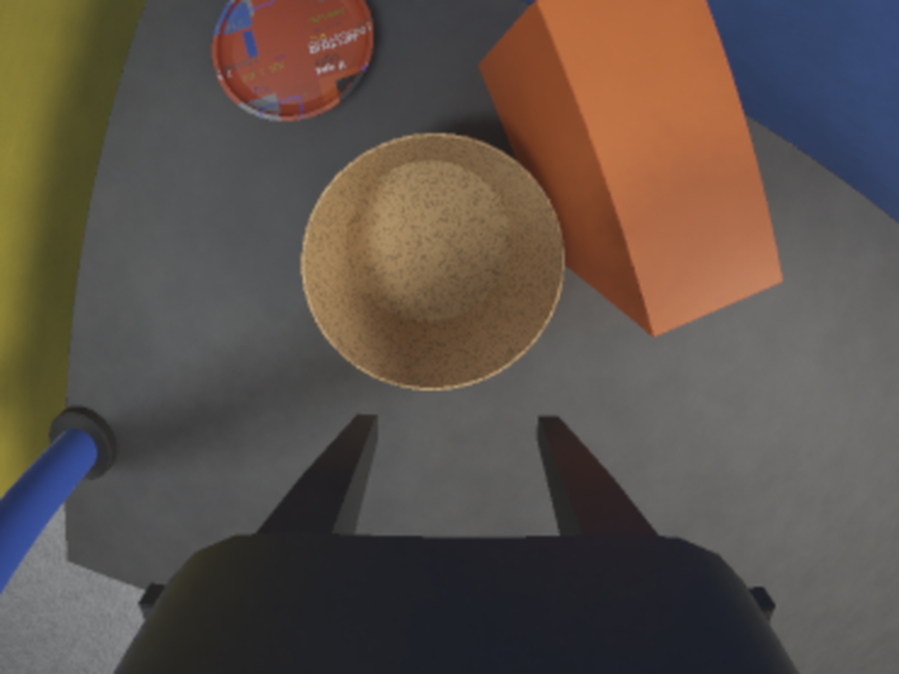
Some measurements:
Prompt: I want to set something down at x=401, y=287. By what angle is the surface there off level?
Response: 0 deg.

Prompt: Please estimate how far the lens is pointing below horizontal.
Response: 71 deg.

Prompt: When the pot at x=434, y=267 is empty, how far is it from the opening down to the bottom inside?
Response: 12 centimeters.

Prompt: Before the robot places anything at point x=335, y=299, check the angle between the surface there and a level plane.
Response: 80 deg.

